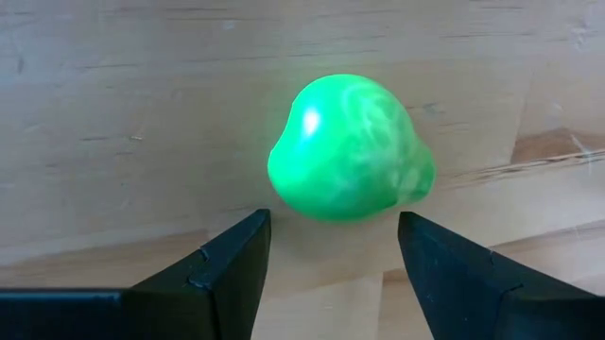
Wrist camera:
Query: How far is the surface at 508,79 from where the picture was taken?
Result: 11.0 cm
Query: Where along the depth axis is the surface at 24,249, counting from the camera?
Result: 8.9 cm
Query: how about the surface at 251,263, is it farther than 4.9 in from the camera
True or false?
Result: False
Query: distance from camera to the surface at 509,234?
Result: 14.6 cm
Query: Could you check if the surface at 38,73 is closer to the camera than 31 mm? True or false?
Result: False
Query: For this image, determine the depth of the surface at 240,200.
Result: 10.2 cm
